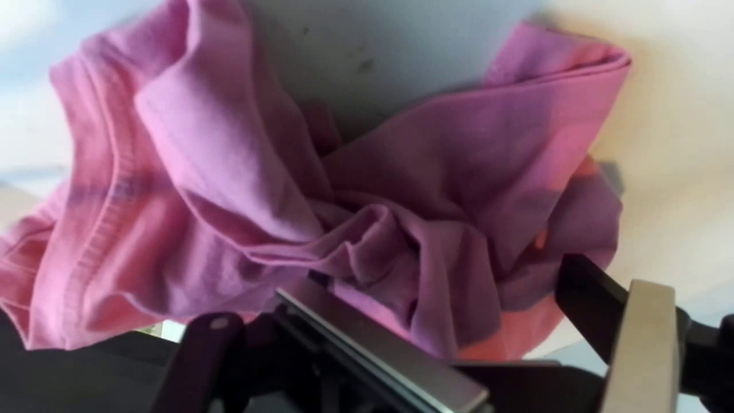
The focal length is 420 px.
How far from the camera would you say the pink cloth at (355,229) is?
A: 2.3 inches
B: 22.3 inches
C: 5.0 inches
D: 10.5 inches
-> C: 5.0 inches
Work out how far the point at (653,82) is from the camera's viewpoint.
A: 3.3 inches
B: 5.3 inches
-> B: 5.3 inches
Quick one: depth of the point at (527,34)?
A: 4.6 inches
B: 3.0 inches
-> A: 4.6 inches
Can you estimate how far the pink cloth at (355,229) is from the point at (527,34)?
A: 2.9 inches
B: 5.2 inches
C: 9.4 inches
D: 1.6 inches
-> A: 2.9 inches
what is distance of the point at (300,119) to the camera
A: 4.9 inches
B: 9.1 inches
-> A: 4.9 inches
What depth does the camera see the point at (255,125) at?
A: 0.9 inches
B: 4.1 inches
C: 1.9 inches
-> B: 4.1 inches
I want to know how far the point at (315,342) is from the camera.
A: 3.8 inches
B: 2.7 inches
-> A: 3.8 inches
